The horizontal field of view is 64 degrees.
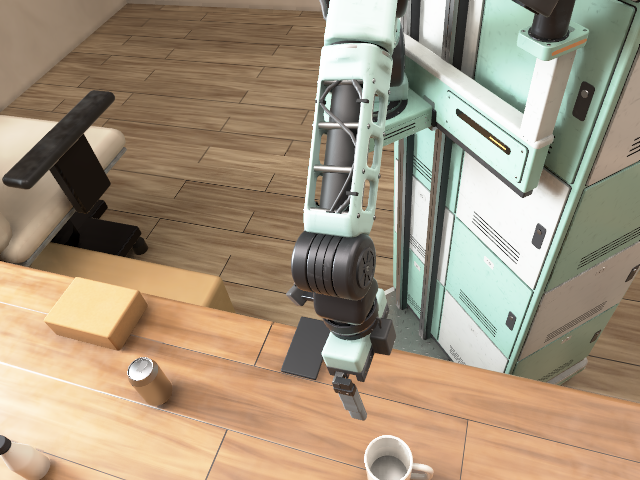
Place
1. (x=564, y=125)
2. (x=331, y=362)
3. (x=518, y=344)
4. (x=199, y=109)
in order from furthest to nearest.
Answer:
(x=199, y=109), (x=518, y=344), (x=564, y=125), (x=331, y=362)

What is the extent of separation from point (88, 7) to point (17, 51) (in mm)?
766

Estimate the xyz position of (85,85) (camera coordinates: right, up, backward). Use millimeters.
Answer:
(-1573, 1036, -3424)

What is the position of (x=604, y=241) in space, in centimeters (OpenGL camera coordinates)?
(57.5, -0.3, -103.2)

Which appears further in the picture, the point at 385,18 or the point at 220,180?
the point at 220,180

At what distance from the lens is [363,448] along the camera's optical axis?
95.4 cm

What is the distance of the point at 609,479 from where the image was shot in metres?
0.878

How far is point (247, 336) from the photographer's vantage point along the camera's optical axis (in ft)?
3.740

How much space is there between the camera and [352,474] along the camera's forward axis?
36.43 inches

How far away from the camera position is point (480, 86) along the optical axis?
0.896 metres

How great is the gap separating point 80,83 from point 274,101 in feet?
4.644

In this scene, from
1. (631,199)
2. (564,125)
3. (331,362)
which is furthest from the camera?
(631,199)

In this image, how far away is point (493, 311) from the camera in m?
1.259

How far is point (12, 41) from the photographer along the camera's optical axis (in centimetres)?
330.6

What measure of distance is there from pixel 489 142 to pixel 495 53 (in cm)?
15.1

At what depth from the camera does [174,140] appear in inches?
114.56

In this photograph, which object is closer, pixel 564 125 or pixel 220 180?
pixel 564 125

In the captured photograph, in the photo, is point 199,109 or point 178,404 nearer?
point 178,404

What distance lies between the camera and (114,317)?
3.711 ft

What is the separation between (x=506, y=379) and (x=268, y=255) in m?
1.406

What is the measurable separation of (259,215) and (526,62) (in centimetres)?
174.2

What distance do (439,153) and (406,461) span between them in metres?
0.630

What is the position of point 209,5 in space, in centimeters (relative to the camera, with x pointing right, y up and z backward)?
(-87.3, 185.3, -403.3)
